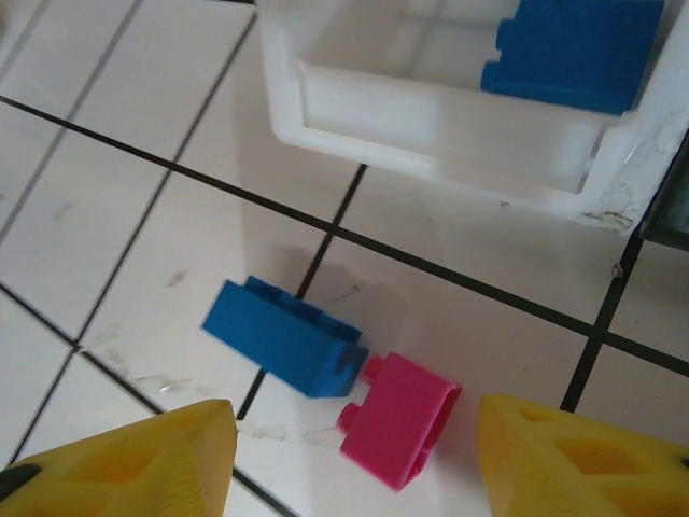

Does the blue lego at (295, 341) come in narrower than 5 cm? Yes.
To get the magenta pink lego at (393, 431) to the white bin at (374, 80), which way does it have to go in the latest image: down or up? up
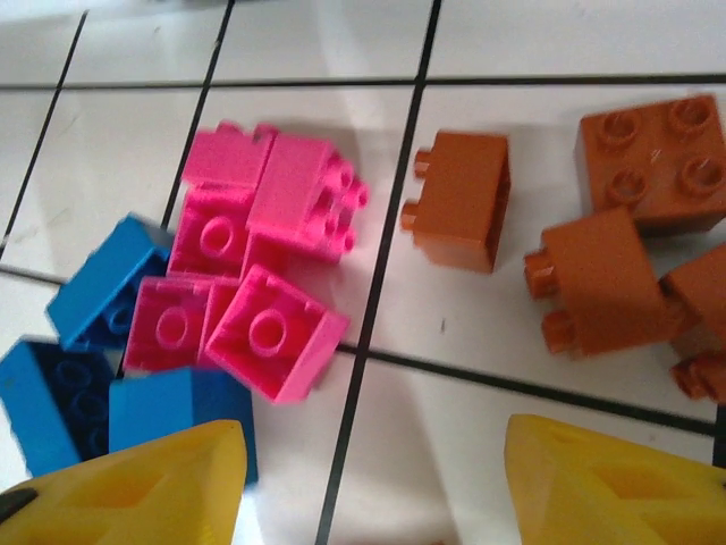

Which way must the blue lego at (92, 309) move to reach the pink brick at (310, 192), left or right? right
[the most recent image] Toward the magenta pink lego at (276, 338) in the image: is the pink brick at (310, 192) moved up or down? down
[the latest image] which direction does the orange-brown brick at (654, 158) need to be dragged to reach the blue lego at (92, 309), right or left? left
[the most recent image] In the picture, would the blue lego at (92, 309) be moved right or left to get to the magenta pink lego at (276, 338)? right
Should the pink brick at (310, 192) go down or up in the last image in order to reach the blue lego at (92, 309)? down
